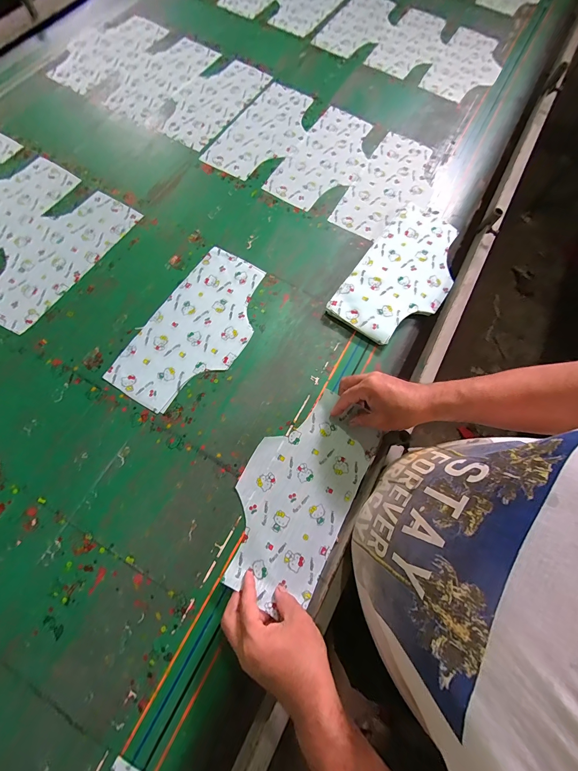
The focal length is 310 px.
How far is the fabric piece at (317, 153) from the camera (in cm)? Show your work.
Opposite edges: (362, 119), (289, 204)
Actual size ≈ 25.8 cm
Apparent size = √((362 − 289)² + (204 − 119)²) = 112 px
Depth = focal length × actual size / apparent size = 310 × 25.8 / 112 = 71.4 cm
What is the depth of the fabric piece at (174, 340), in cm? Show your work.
Opposite edges: (254, 265), (138, 403)
Actual size ≈ 32.4 cm
Apparent size = √((254 − 138)² + (403 − 265)²) = 180 px
Depth = focal length × actual size / apparent size = 310 × 32.4 / 180 = 55.8 cm
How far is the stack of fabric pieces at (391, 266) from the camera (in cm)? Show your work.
Opposite edges: (448, 223), (363, 335)
Actual size ≈ 27.7 cm
Apparent size = √((448 − 363)² + (335 − 223)²) = 141 px
Depth = focal length × actual size / apparent size = 310 × 27.7 / 141 = 60.9 cm
